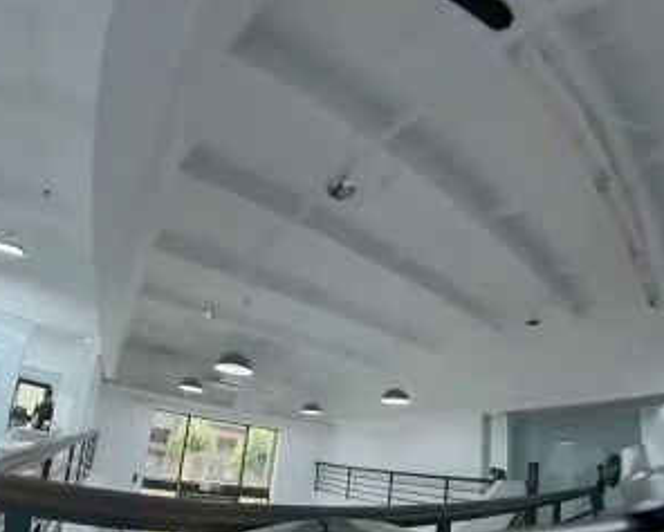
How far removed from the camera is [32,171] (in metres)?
3.313

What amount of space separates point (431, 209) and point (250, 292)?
3118 millimetres

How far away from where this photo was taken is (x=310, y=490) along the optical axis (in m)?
5.754

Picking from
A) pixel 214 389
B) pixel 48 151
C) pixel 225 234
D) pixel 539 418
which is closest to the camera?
pixel 48 151

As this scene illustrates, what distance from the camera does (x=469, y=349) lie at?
6010 mm

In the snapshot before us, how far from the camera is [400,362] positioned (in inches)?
263.17

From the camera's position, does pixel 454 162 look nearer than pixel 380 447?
Yes

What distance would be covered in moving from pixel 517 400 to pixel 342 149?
487.9 centimetres

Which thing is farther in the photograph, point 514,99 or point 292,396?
point 292,396

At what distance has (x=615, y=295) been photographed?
437.9 centimetres

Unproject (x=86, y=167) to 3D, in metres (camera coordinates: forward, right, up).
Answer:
(3.365, -2.669, 1.242)

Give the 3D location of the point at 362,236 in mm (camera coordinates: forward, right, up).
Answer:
(4267, 371, 365)

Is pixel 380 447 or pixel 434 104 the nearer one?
pixel 434 104

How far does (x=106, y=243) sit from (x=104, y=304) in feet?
4.142

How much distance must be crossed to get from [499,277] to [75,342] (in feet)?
20.620

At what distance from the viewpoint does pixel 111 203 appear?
1.590 meters

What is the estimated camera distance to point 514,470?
510.4 centimetres

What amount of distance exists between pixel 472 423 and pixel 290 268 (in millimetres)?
4323

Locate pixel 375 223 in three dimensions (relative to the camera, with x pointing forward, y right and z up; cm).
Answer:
(402.4, 50.5, 50.2)

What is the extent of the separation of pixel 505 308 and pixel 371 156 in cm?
367.3

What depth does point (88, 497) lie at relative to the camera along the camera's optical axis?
0.503 meters

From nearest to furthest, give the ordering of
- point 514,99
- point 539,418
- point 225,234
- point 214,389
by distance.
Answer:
point 514,99, point 225,234, point 539,418, point 214,389

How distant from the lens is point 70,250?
4617 mm
